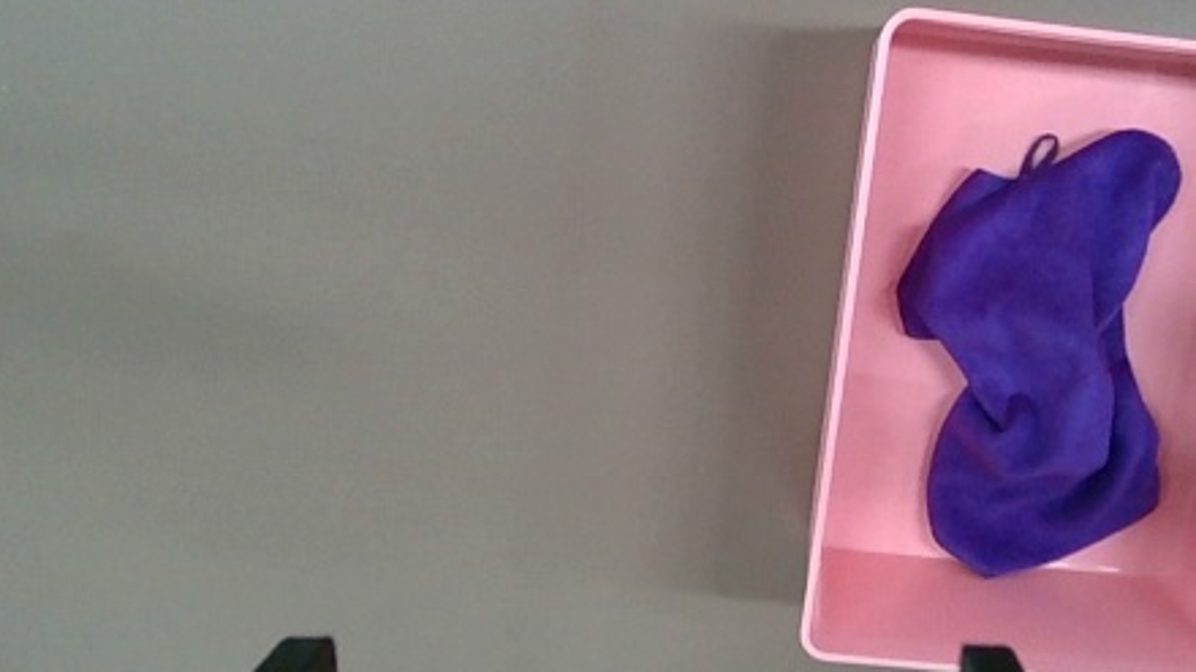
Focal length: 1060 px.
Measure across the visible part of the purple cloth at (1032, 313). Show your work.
Physical size ≈ 25.0 cm
Endpoints: (1015, 569), (1045, 137)
Size in pixels = sqrt((1045 - 1015)^2 + (569 - 137)^2) = 433 px
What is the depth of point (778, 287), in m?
0.588
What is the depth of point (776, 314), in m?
0.593
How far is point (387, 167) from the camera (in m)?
0.571
